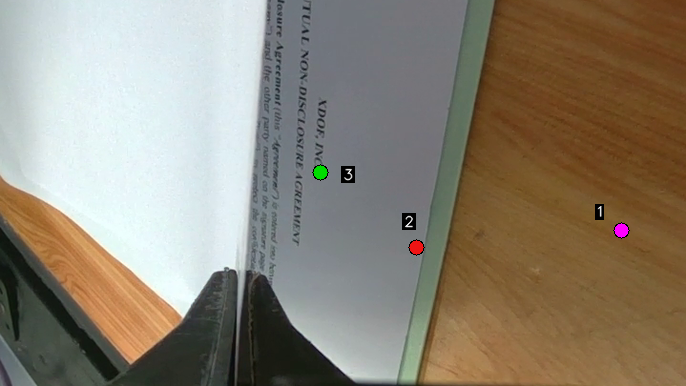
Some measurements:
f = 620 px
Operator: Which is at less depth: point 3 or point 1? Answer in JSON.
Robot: {"result": "point 1"}
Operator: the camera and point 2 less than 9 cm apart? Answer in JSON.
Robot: {"result": false}
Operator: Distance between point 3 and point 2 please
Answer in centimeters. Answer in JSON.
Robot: {"result_cm": 3.3}
